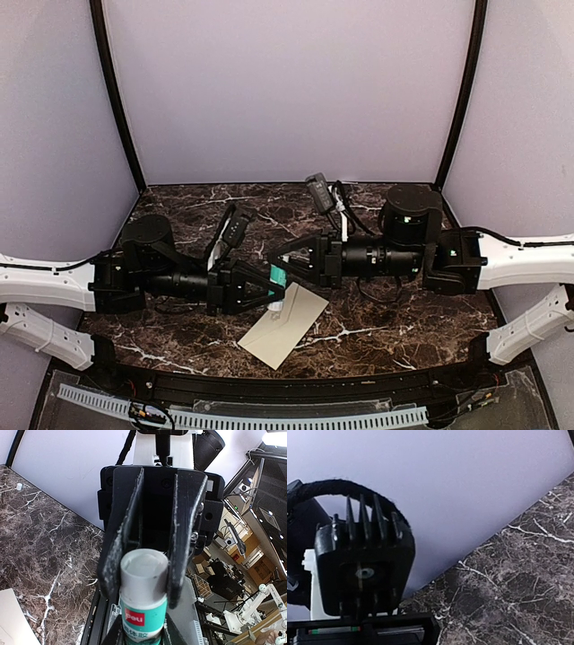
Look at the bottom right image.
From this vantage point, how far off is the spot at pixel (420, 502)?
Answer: 67.2 cm
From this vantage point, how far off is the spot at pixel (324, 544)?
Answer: 8.8 cm
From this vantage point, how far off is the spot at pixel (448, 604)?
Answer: 60.0 cm
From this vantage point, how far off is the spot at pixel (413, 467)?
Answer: 64.2 cm
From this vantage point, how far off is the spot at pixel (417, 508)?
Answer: 67.3 cm
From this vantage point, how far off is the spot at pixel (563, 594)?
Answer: 46.3 cm
